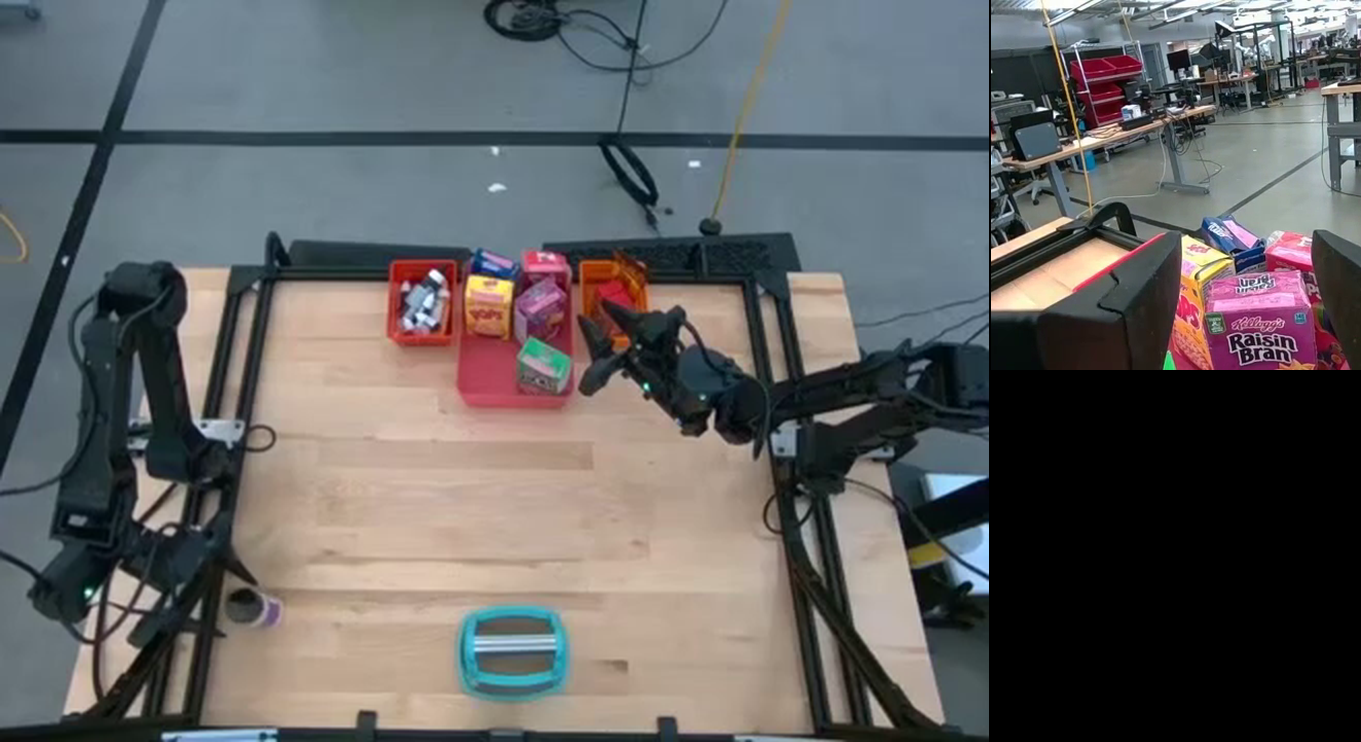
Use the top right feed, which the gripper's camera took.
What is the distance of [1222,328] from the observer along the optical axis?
224 millimetres

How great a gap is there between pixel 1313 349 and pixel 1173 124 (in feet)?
9.414

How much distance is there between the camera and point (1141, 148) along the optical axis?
5365 mm

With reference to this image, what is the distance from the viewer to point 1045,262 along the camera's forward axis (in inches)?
24.27

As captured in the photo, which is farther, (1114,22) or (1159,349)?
(1114,22)

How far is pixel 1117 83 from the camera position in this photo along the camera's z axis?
504.5 cm

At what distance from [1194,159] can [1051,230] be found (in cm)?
349.2

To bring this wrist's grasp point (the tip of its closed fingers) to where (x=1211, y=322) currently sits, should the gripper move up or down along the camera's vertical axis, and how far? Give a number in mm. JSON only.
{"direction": "down", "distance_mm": 74}

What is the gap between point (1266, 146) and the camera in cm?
415.4

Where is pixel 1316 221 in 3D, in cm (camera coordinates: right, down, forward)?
(95.5, 24.8, 216.5)

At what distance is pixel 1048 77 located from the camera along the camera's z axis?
458.2 cm

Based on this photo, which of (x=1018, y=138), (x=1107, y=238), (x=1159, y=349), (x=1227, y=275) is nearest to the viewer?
(x=1159, y=349)

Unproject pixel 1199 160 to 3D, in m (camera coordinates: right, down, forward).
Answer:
(0.294, -0.296, 4.072)

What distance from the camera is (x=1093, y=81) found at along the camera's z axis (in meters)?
4.734

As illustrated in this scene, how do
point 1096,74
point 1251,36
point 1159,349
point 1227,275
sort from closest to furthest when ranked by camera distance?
point 1159,349 → point 1227,275 → point 1096,74 → point 1251,36

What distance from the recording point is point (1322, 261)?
0.303 feet

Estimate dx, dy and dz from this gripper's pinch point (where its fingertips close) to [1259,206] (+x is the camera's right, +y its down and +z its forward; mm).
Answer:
(639, 154, 2451)

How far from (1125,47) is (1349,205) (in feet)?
13.827

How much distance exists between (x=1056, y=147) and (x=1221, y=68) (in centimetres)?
437.6

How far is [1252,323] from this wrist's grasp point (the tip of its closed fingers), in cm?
13.5

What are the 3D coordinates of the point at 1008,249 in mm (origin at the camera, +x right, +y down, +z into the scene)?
(-320, 124, 676)

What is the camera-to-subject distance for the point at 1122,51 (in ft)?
17.134

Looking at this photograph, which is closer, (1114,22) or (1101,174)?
(1101,174)

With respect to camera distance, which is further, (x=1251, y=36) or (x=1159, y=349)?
(x=1251, y=36)

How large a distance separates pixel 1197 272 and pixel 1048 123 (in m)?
2.072

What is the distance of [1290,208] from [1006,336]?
8.369 ft

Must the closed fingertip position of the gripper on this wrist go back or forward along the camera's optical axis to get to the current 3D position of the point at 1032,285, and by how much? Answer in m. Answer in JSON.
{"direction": "forward", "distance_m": 0.449}
